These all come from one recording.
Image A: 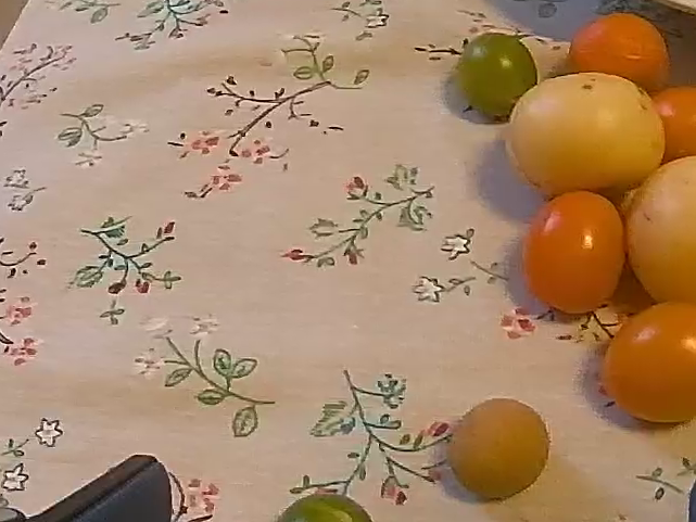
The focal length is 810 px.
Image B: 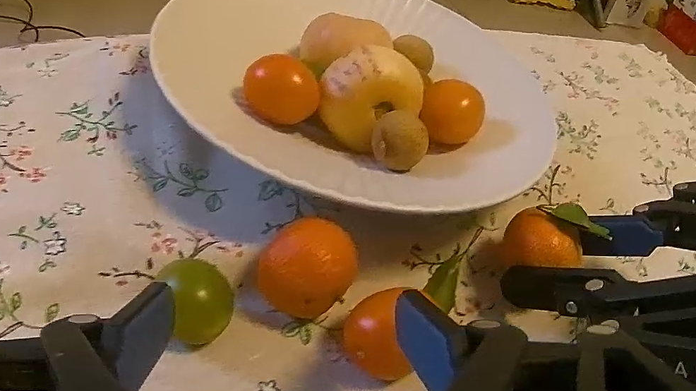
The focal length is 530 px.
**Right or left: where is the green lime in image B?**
left

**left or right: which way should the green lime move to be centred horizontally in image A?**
left

